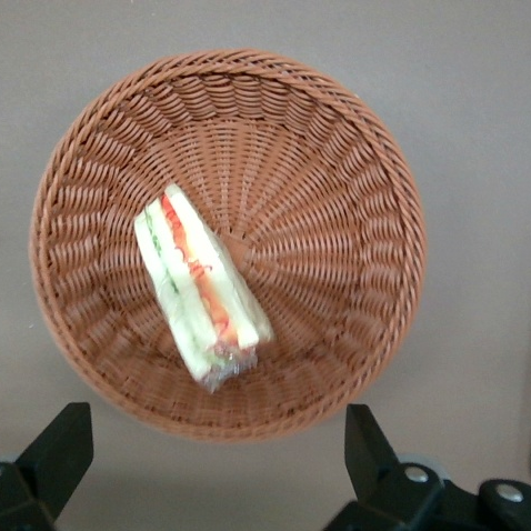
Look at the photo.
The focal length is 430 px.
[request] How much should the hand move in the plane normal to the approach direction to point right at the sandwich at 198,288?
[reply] left by 2.3 cm; up by 2.3 cm
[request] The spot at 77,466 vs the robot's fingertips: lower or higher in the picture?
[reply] lower
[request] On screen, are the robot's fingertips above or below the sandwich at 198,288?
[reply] below
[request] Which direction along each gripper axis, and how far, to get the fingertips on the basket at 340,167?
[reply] right by 8.2 cm; up by 10.5 cm; forward by 20.1 cm
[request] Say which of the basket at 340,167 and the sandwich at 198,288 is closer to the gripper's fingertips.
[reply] the sandwich
